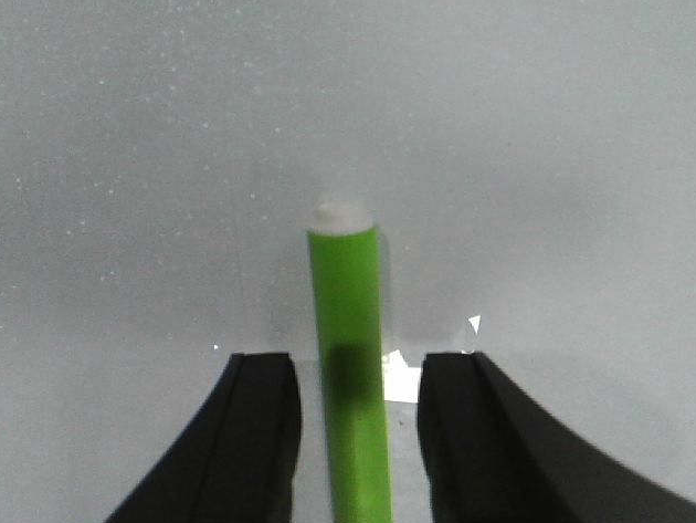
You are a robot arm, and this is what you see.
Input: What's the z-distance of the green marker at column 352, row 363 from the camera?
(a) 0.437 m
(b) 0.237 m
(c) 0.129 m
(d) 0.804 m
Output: c
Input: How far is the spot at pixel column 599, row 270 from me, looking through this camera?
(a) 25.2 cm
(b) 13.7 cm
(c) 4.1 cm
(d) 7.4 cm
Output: b
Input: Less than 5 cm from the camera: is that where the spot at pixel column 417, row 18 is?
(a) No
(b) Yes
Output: a
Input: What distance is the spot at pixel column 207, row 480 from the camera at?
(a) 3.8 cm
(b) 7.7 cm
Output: b
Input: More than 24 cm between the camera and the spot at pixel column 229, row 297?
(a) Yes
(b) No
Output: b
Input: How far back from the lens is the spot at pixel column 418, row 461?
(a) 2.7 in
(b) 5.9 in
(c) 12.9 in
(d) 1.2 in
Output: b
